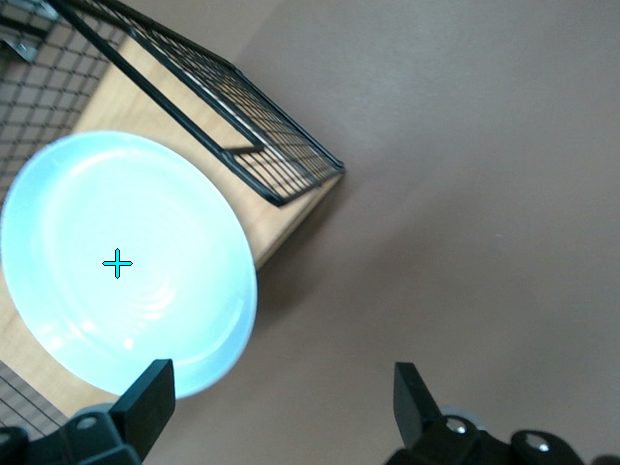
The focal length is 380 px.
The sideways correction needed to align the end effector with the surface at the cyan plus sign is 12.8 cm to the left.
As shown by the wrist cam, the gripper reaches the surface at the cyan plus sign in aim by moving up.
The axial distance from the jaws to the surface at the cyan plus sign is 10.9 cm.
